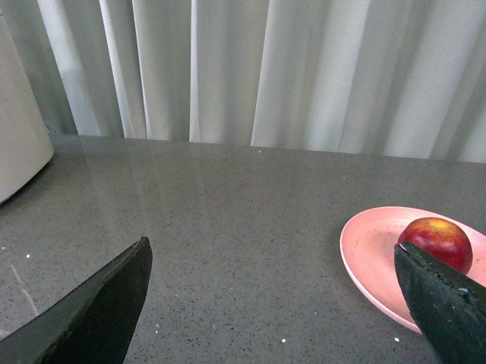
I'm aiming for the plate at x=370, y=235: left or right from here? right
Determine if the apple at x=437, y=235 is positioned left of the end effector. no
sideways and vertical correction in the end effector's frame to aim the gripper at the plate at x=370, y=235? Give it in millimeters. 188 to the right, 228 down
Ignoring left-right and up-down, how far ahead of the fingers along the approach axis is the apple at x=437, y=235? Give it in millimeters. 209
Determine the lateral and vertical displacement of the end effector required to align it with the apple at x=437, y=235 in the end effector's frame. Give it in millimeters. 229 to the right, 165 down
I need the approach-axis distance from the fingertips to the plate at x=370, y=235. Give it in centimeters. 28.7
